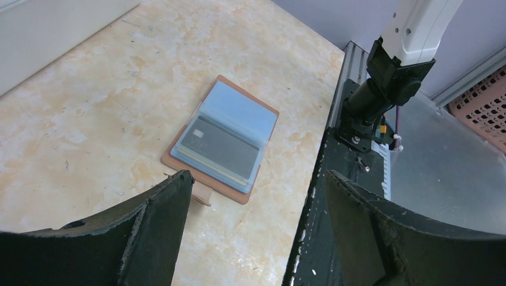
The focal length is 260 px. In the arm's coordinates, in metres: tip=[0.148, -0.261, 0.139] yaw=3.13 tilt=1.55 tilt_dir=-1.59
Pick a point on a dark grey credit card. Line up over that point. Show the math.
Dark grey credit card: pixel (207, 139)
Going straight down, the gripper lands at: (204, 243)
Gap right in the image ~ -0.013 m
Gap up in the image ~ 0.112 m
Image right, in the arm's axes = (cos(yaw), sin(yaw)) = (cos(3.13), sin(3.13)) = (-1.000, 0.012)
Image up, in the arm's axes = (-sin(yaw), cos(yaw)) = (-0.012, -1.000)
Move = gap right * image right + gap up * image up = -0.013 * (-1.000, 0.012) + 0.112 * (-0.012, -1.000) = (0.012, -0.112) m
New position = tip + move = (0.148, -0.261) + (0.012, -0.112) = (0.160, -0.373) m
Length of the move = sqrt(0.012**2 + (-0.112)**2) = 0.113 m
Lined up to begin with (within 0.02 m)? 0.113 >= 0.02, so no
